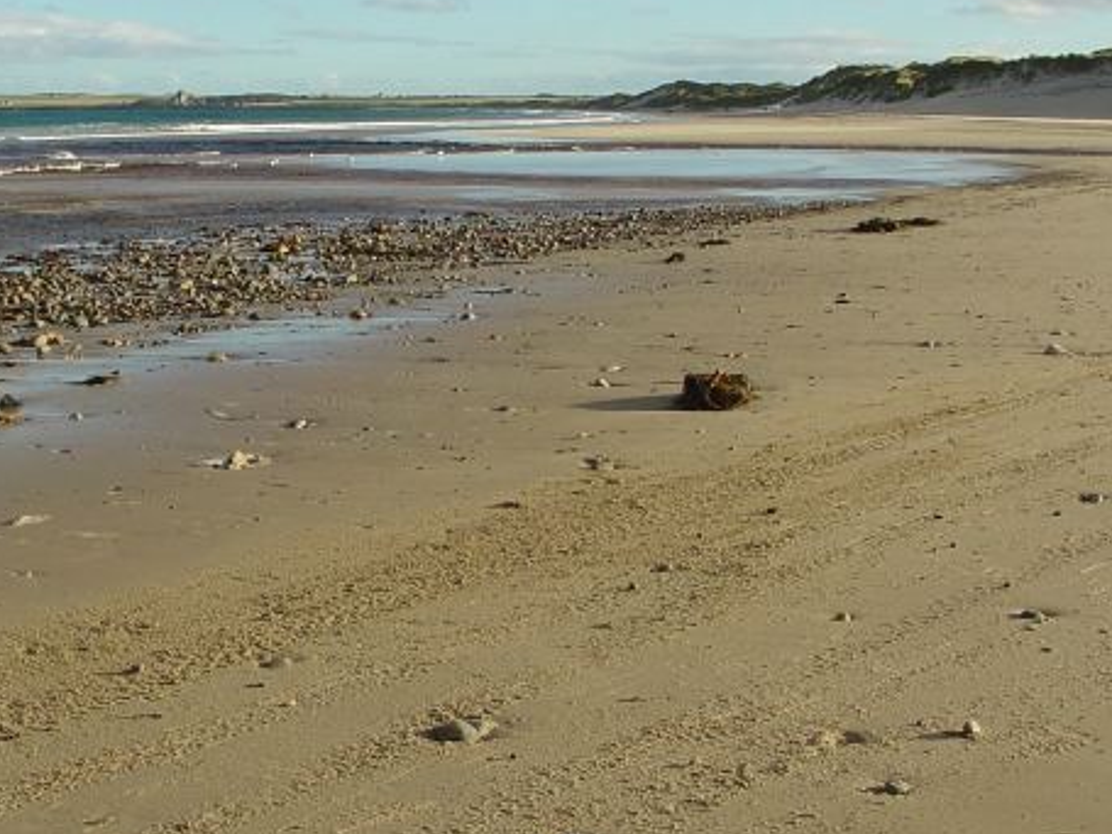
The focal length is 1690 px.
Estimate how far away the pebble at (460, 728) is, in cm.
525.4
